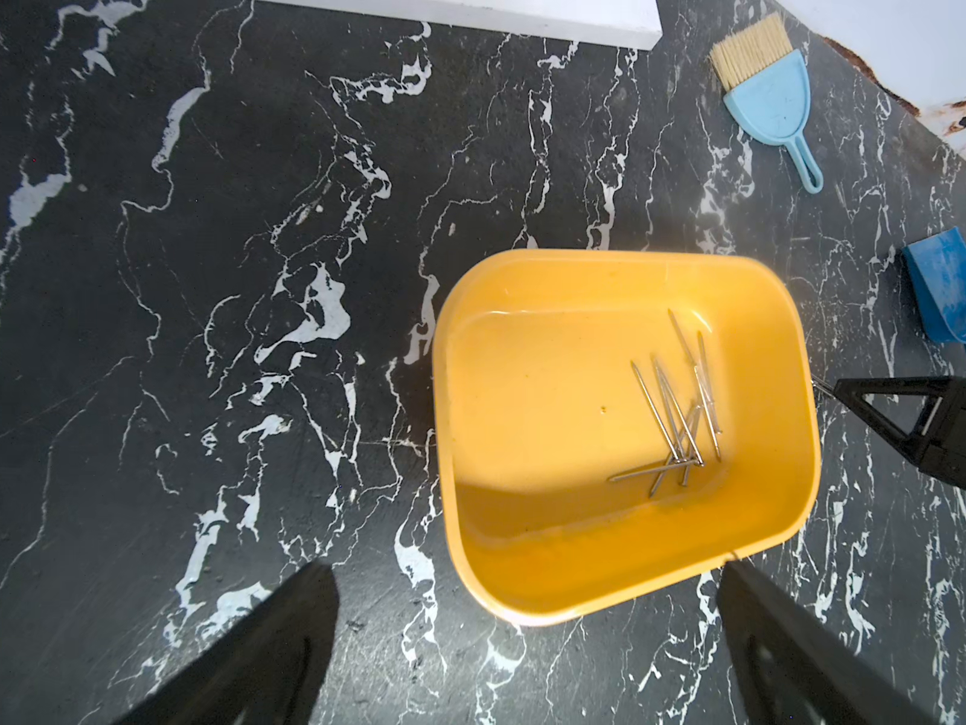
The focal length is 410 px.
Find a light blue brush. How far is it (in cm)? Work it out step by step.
Pixel: (762, 71)
Endpoints: (739, 32), (819, 190)
Span in the image = √((819 − 739)² + (190 − 32)²) = 177 px
Real span ≈ 15.6 cm
Depth = focal length × real span ÷ span in the image = 410 × 15.6 ÷ 177 = 36.1 cm
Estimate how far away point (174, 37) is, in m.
0.206
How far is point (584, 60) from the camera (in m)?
0.305
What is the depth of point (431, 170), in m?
0.250
